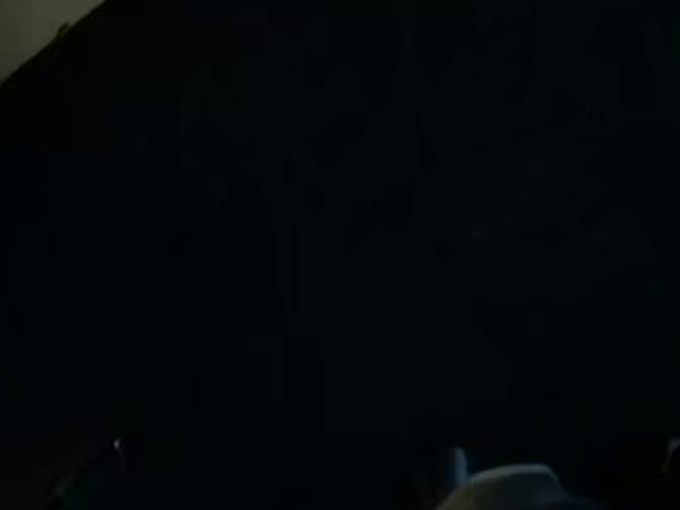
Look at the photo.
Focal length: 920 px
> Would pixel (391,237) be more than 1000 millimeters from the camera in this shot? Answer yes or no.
no
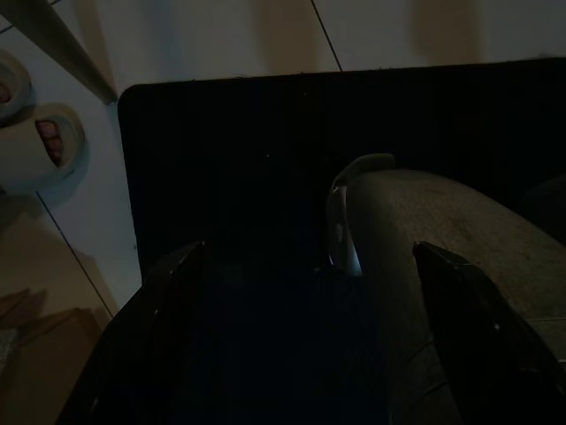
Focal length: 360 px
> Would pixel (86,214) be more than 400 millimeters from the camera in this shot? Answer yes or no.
yes
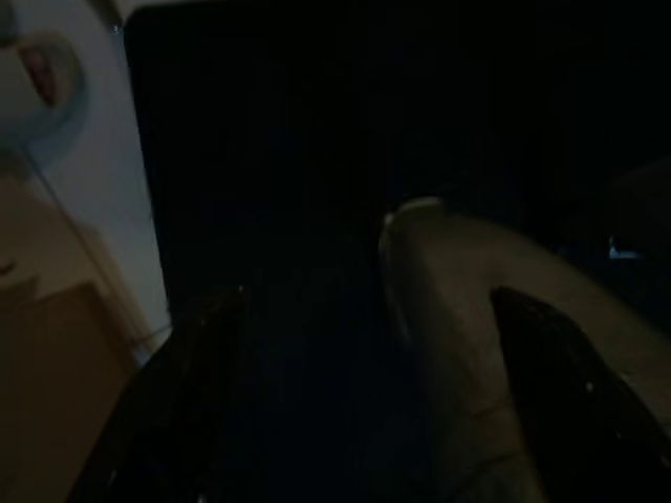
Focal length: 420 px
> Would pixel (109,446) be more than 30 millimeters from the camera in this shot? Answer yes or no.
yes
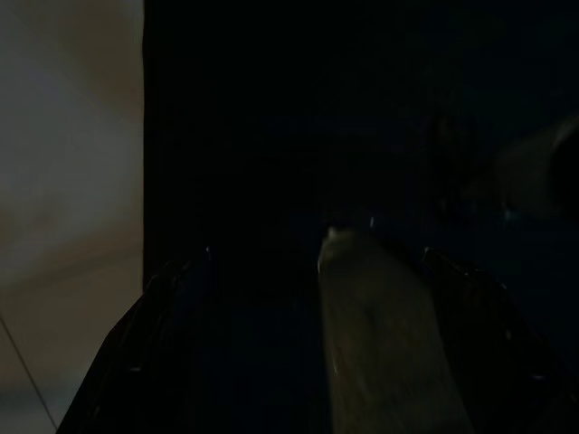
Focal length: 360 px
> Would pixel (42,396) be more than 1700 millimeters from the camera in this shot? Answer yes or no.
no
